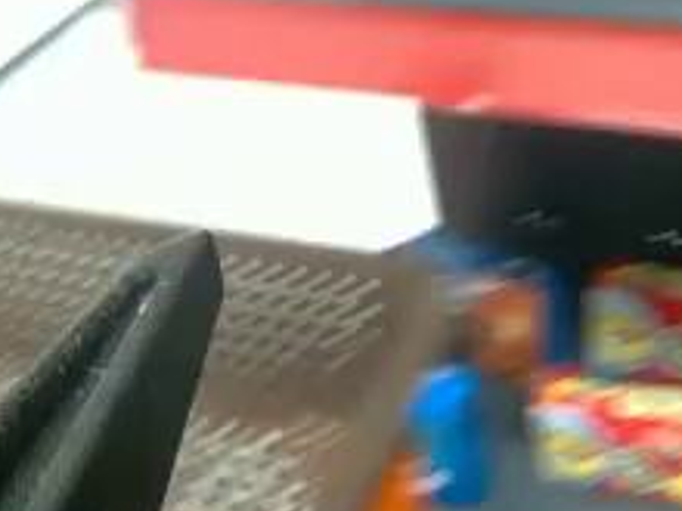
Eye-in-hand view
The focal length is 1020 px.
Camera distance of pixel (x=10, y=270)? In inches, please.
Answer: 18.5 in
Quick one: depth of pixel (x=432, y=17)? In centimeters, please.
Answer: 45.1 cm
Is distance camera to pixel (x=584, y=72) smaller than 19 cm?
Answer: no
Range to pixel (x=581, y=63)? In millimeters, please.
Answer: 428 mm
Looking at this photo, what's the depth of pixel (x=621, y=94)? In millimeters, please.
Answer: 422 mm
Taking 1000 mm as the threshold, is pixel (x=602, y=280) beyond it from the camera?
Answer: no
